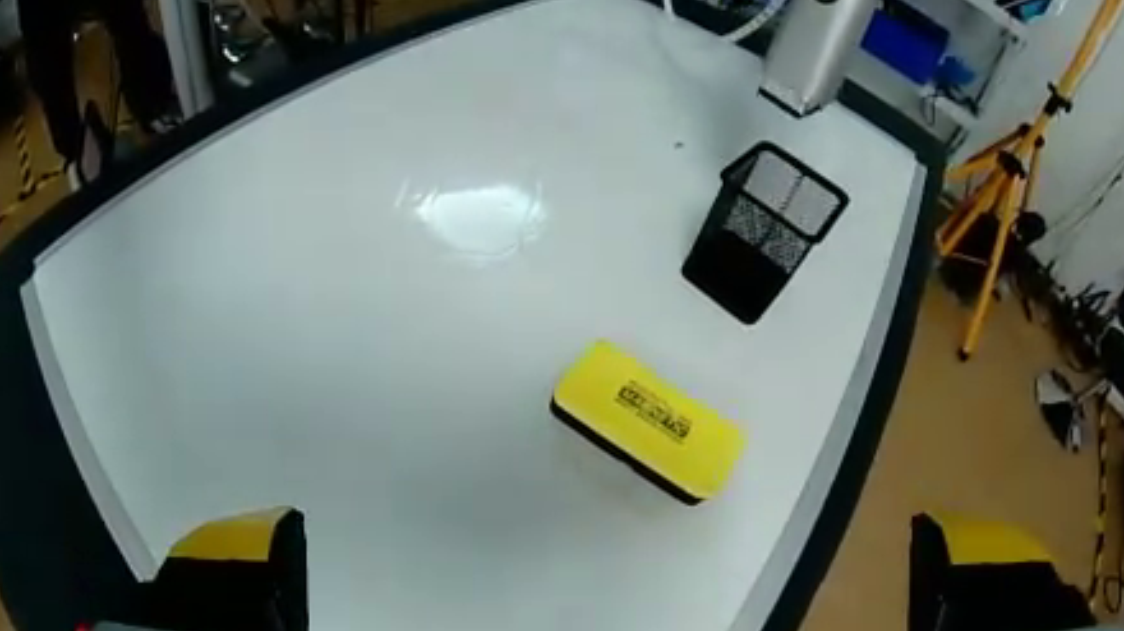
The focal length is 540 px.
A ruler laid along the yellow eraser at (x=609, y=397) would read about 0.109m.
